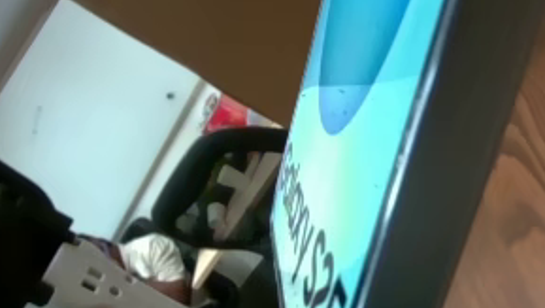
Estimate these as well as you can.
**Which is nearer to the camera, would you say: the spot at pixel [212, 38] or the spot at pixel [74, 31]?**
the spot at pixel [212, 38]

**How much distance separates the camera from the spot at pixel [23, 129], in feet?**
8.4 ft

**the depth at the spot at pixel [174, 142], in feet?**
8.5 ft

**Who is nearer to the camera, the spot at pixel [208, 244] or the spot at pixel [455, 118]?**
the spot at pixel [455, 118]

**How far off is the spot at pixel [87, 167] from whoever took this picture, in feet?**
8.6 ft

**What's the distance between the spot at pixel [74, 31] and the spot at pixel [23, 129], in feet?**
1.5 ft

